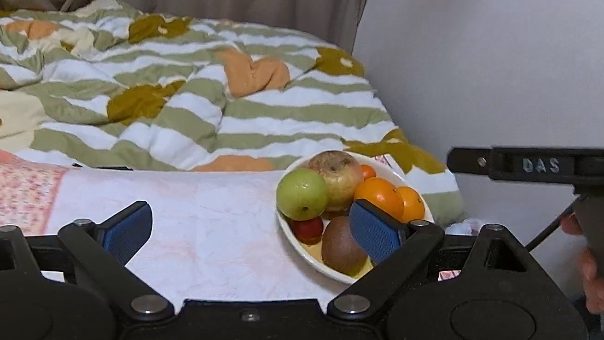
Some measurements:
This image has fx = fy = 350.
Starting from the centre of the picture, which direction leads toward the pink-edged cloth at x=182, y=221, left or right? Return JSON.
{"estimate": "left"}

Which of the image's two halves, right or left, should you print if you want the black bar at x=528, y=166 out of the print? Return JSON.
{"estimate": "left"}

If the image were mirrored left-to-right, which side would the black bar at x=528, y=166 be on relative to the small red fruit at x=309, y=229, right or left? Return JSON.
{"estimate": "left"}

